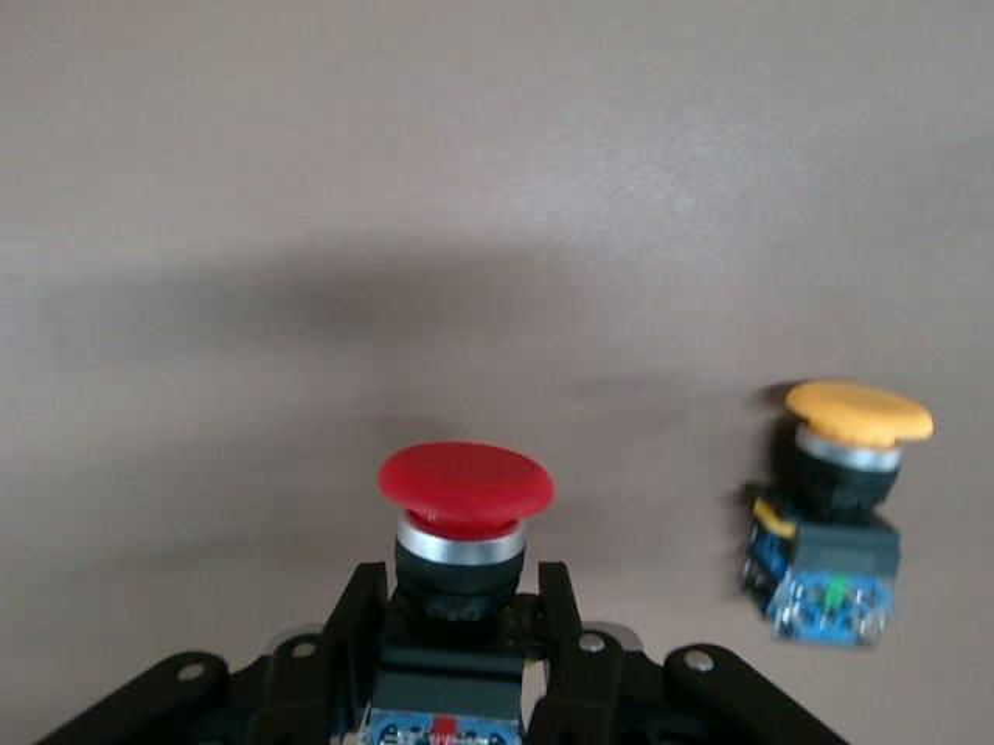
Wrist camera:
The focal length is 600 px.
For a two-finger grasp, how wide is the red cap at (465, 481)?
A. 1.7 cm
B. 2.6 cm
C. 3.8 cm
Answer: C
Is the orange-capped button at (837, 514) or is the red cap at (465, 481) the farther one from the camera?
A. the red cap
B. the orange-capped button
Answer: B
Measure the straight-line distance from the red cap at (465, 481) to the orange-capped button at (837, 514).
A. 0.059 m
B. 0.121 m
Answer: B
